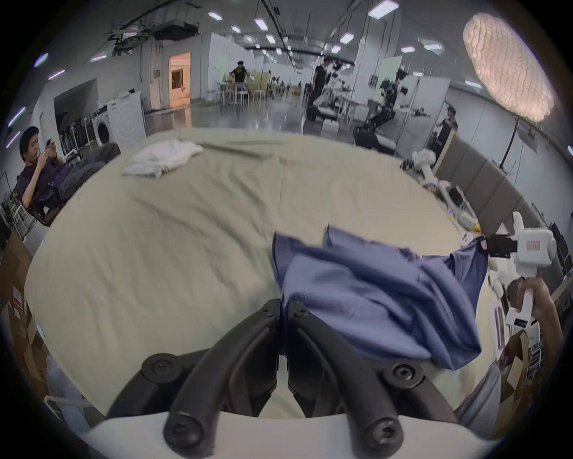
the spot at pixel (216, 125) vs the spot at pixel (295, 189), which is further away
Answer in a sentence.
Answer:
Of the pair the spot at pixel (216, 125) and the spot at pixel (295, 189), the one farther out is the spot at pixel (216, 125).
the spot at pixel (402, 156) vs the spot at pixel (237, 227), which is further away
Answer in a sentence.
Answer:
Of the pair the spot at pixel (402, 156) and the spot at pixel (237, 227), the one farther out is the spot at pixel (402, 156).
the spot at pixel (225, 369) vs the spot at pixel (206, 118), which is further away
Answer in a sentence.
Answer:
Of the pair the spot at pixel (225, 369) and the spot at pixel (206, 118), the one farther out is the spot at pixel (206, 118).
Between the spot at pixel (401, 319) and the spot at pixel (216, 125), how far is it, in metres? Answer in a sentence.
Answer:
The 3D distance between the spot at pixel (216, 125) and the spot at pixel (401, 319) comes to 3.293 metres.
Need depth of the spot at pixel (401, 319) from the camera. Give it in metres. Answer in a sentence.
Answer:
The distance from the camera to the spot at pixel (401, 319) is 0.203 metres.
